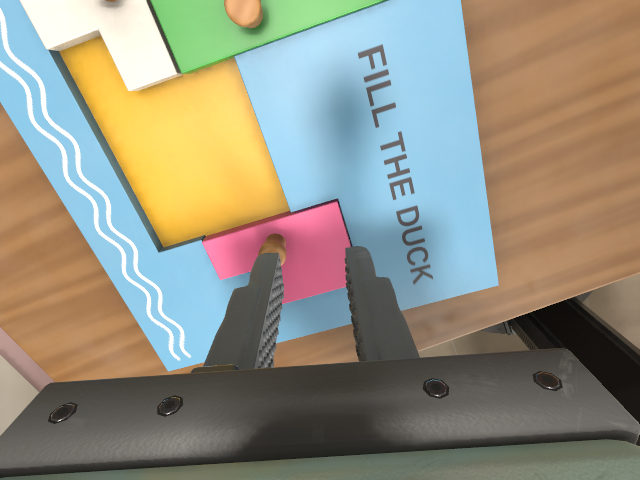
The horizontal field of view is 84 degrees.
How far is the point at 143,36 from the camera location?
16.8 centimetres

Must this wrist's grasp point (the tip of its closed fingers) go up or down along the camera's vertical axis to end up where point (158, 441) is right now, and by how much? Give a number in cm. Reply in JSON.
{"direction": "down", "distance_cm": 2.1}

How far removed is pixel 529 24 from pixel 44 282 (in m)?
0.335

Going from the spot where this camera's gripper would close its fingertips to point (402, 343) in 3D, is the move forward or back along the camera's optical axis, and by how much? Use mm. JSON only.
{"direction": "back", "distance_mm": 66}

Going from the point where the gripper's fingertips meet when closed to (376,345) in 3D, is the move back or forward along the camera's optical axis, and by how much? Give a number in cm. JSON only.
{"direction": "back", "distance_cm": 6.6}

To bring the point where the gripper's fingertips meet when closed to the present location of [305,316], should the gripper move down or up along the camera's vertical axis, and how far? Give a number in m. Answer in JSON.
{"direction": "down", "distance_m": 0.037}

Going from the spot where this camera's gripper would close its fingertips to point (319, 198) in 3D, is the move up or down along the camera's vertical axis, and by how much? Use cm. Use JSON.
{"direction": "up", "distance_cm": 3.7}

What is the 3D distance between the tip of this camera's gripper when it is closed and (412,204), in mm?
76

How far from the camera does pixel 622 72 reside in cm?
19.5

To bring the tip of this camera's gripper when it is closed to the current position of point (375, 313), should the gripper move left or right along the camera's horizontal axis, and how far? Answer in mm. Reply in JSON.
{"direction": "right", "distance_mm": 20}

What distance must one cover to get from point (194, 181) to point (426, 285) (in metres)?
0.154

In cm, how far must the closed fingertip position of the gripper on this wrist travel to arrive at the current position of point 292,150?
6.8

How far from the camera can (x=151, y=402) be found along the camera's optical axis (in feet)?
0.226

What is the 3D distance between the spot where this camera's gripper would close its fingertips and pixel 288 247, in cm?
5.1

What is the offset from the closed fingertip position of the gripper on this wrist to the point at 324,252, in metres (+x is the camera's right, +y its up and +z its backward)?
(0.006, 0.006, -0.049)

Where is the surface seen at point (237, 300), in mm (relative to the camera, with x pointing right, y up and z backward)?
(-29, -21, -124)

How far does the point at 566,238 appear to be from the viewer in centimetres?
23.4

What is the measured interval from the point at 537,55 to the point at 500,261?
124 mm

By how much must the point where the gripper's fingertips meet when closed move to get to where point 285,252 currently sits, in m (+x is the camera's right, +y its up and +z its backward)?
(-0.016, 0.006, -0.030)

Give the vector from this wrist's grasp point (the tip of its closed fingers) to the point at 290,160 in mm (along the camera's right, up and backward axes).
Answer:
(-13, 56, -30)
